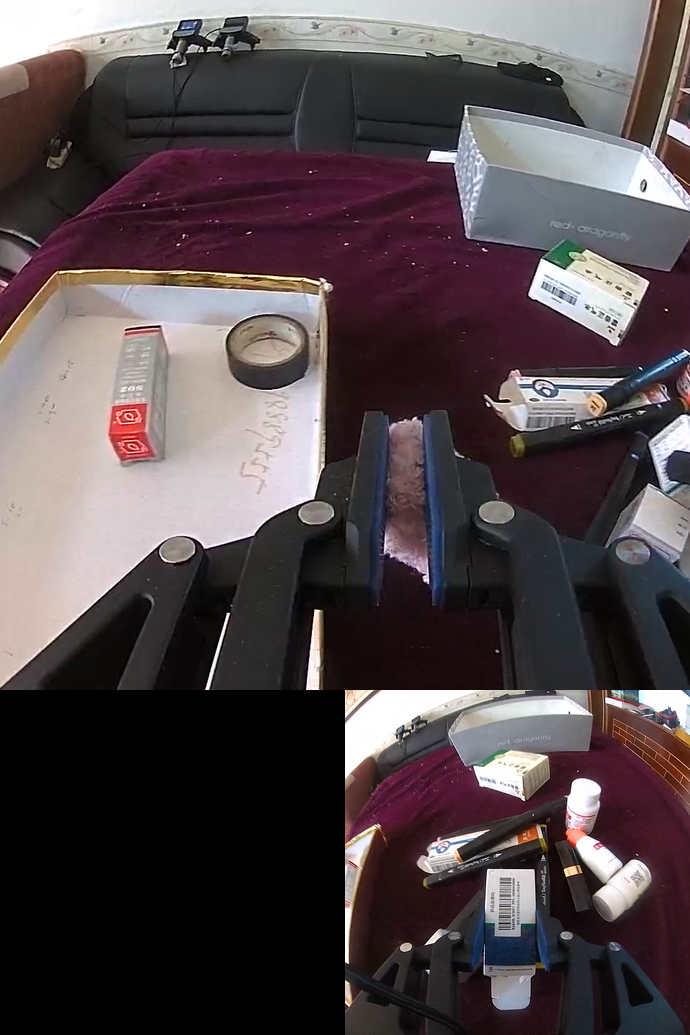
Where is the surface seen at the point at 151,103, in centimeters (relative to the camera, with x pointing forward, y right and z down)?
(124.0, -67.7, -78.3)

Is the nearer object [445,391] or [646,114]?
[445,391]

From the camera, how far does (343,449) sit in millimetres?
258

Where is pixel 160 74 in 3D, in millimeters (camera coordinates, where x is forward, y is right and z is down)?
(1212, -657, -887)

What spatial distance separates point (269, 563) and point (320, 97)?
1452 mm

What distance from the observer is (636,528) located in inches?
6.59

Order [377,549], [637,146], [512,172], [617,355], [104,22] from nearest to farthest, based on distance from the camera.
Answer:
[377,549], [617,355], [512,172], [637,146], [104,22]

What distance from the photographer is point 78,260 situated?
38.3 cm

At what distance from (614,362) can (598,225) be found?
183 millimetres

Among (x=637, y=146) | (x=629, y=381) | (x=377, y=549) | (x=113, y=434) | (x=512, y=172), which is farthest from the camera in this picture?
(x=637, y=146)

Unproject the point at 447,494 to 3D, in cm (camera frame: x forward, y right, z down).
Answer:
(8.4, 2.0, 3.0)

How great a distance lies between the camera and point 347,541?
0.077m

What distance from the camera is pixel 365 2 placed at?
1257 mm

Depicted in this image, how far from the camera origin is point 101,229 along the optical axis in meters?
0.426

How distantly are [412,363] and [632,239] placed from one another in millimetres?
332

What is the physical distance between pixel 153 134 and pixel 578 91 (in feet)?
5.407

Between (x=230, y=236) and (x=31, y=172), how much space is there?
121.2cm

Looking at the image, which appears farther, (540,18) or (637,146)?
(540,18)

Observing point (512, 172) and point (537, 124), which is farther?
point (537, 124)

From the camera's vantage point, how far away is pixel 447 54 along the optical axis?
1377 millimetres

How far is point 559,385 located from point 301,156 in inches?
20.44

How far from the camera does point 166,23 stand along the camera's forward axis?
1259mm

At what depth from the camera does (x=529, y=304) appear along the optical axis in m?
0.384
